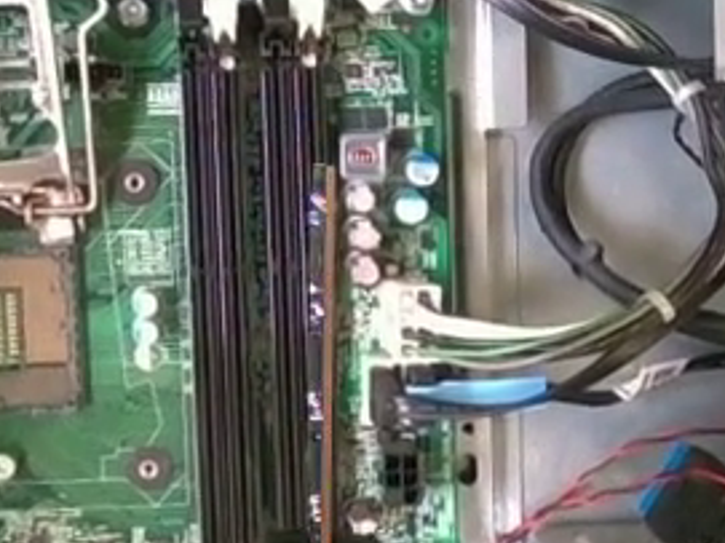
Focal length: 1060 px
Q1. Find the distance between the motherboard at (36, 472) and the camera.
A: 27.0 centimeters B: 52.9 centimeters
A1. A

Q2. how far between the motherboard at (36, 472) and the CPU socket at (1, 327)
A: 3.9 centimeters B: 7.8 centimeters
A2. A

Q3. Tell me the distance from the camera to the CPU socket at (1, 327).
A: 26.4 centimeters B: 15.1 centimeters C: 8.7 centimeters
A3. A

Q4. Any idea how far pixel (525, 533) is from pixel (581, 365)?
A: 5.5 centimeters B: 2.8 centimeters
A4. A

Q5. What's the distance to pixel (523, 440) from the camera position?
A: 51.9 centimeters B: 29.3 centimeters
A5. B

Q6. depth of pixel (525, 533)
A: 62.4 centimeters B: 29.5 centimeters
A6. B

